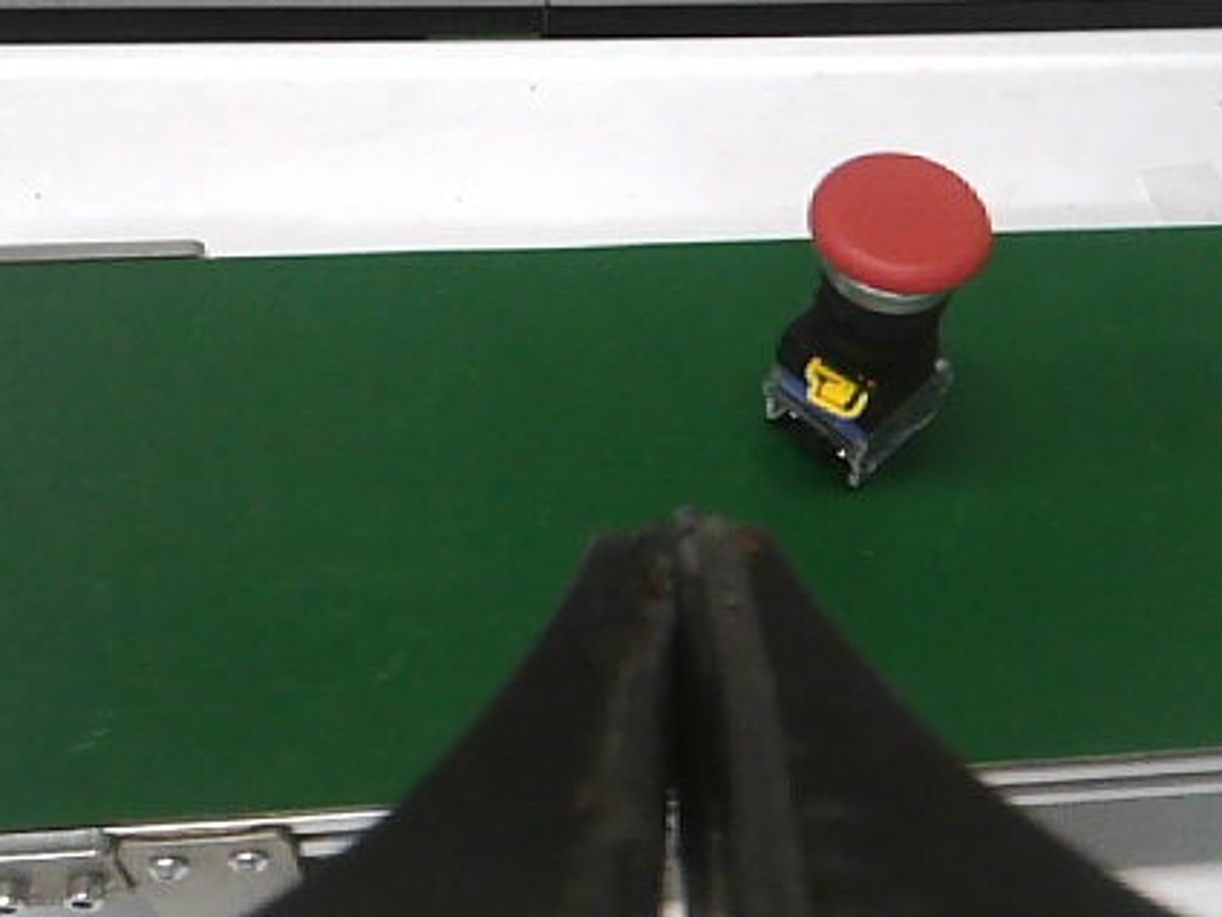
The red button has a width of 4cm.
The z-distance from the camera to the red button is 28cm.
